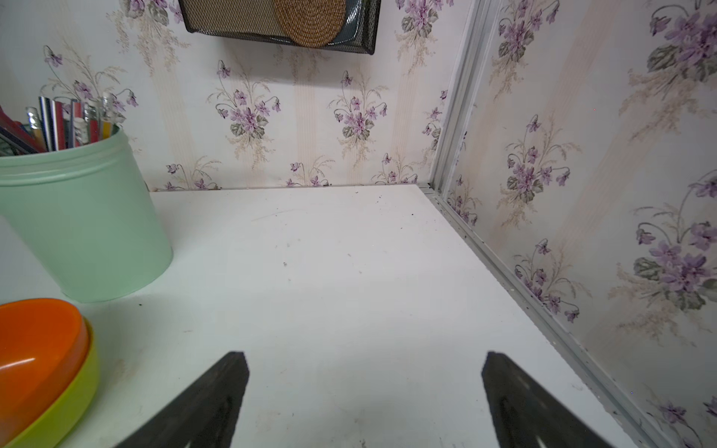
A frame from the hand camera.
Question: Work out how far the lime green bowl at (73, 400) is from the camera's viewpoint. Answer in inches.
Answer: 6.4 inches.

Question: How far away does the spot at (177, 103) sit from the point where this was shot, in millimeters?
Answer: 450 millimeters.

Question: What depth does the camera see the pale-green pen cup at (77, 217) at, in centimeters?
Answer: 22.8 centimeters.

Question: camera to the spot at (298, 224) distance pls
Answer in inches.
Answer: 16.9 inches.

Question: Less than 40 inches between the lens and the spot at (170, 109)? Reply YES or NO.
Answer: YES.

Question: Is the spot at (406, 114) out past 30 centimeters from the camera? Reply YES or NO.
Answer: YES.

